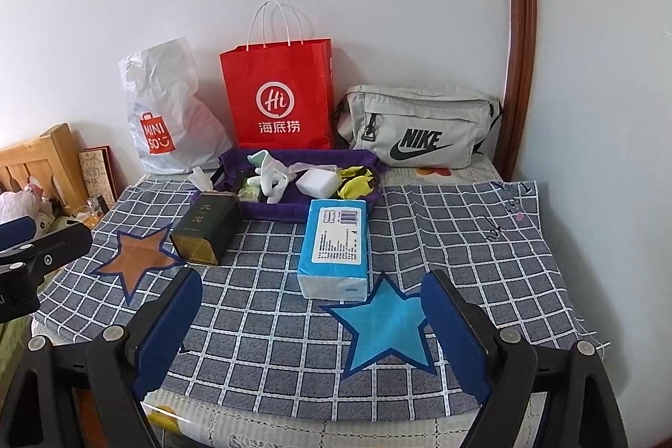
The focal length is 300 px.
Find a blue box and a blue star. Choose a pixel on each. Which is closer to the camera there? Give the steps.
Blue box: pixel (334, 253), depth ≈ 39.6 cm
Blue star: pixel (388, 323), depth ≈ 35.4 cm
Compare the depths: 35.4 < 39.6
Closer: blue star
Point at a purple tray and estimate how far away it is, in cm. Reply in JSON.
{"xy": [293, 206], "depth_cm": 52.3}
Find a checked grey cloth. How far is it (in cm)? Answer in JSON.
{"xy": [263, 350], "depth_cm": 34.0}
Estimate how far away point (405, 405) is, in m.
0.262
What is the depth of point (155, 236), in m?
0.526
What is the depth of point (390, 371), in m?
0.298
